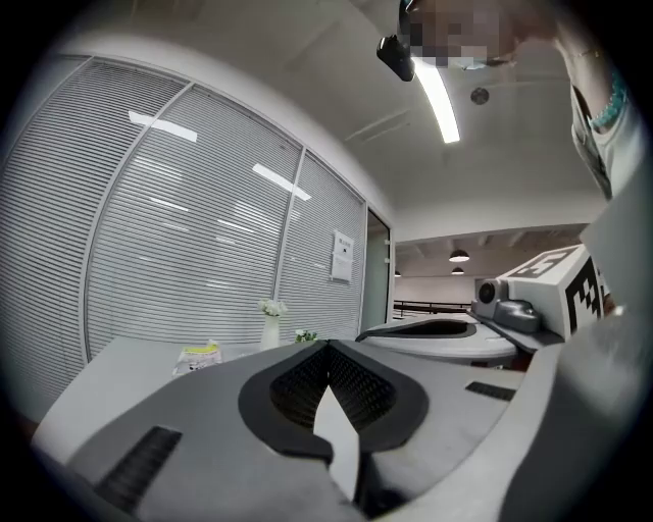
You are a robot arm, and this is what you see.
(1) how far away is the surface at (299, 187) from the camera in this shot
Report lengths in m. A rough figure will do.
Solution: 1.24 m.
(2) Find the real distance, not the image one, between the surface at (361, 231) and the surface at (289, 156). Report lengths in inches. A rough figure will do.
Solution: 49 in.
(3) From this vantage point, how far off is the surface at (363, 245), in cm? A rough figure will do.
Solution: 196 cm.
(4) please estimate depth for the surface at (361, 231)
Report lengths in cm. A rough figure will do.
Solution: 196 cm.
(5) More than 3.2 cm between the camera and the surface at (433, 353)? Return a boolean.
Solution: True
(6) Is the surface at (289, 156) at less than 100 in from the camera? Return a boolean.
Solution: True
